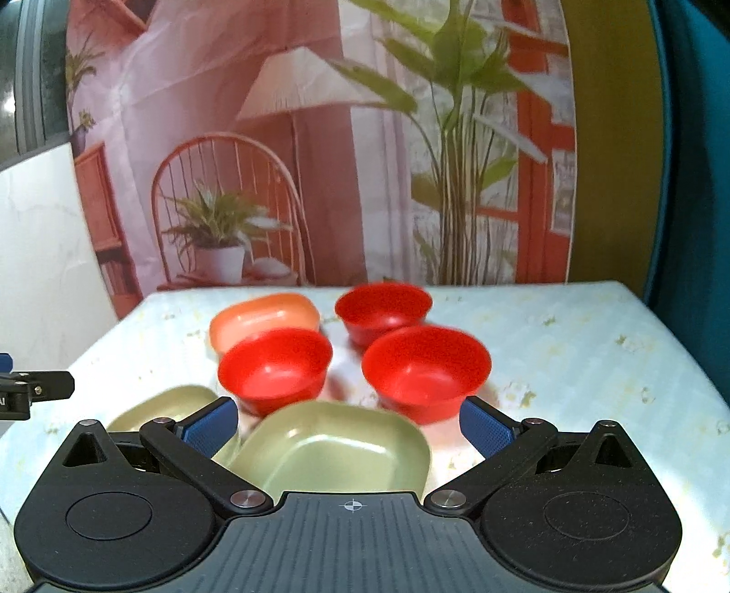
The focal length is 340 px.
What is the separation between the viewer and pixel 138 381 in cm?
39.8

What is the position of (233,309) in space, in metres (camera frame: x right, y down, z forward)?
(-0.173, -0.014, 0.490)

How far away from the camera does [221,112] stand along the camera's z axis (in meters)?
0.55

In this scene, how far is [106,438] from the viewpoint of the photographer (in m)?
0.07

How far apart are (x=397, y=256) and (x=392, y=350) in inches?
12.71

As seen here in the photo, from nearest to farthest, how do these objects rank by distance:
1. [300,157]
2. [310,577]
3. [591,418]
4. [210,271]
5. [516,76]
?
[310,577], [591,418], [516,76], [300,157], [210,271]

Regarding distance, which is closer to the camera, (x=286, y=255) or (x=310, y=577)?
(x=310, y=577)

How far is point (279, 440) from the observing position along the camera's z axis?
0.28 m

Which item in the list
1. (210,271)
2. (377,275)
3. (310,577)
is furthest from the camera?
(210,271)

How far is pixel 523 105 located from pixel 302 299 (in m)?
0.48

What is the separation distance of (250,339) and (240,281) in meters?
0.41

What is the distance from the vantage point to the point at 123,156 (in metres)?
0.64

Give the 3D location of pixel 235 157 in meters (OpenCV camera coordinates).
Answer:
(-0.226, -0.320, 0.597)

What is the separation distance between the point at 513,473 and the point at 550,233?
0.58 meters

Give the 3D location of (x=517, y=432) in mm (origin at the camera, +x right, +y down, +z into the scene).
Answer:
(48, 33, 87)

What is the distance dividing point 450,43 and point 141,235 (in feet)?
2.69

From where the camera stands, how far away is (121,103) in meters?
0.57

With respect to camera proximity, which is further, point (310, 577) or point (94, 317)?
point (94, 317)

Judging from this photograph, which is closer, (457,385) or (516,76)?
(457,385)

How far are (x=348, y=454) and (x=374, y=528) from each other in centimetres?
23.4

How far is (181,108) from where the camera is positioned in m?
0.56

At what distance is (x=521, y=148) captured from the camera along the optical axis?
462 mm

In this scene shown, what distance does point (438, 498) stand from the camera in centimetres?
5.6
